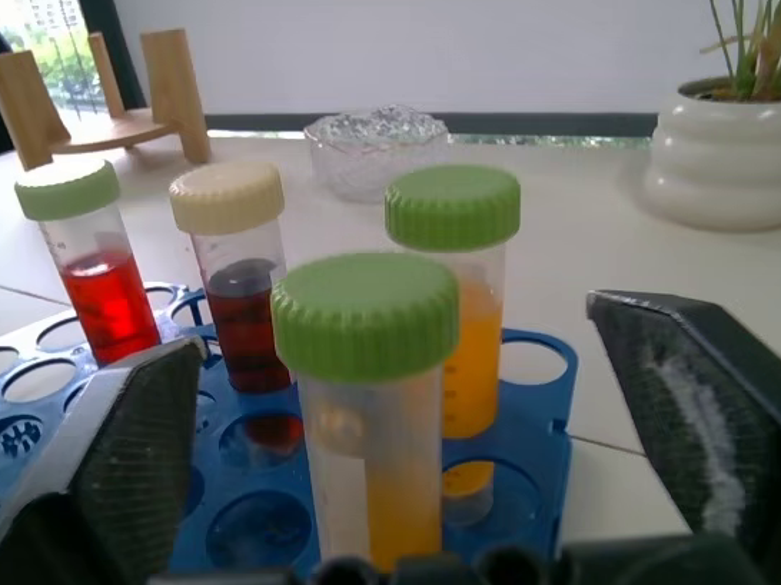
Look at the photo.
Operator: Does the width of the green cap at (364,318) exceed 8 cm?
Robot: No.
